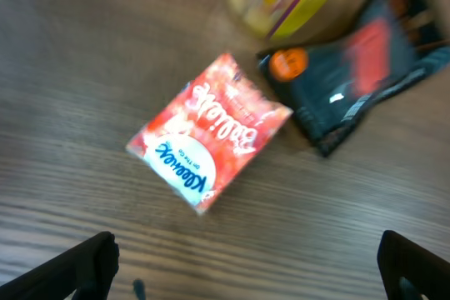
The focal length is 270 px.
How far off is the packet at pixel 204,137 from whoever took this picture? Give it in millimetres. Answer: around 131 mm
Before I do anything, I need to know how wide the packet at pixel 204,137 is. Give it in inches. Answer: around 2.6 in
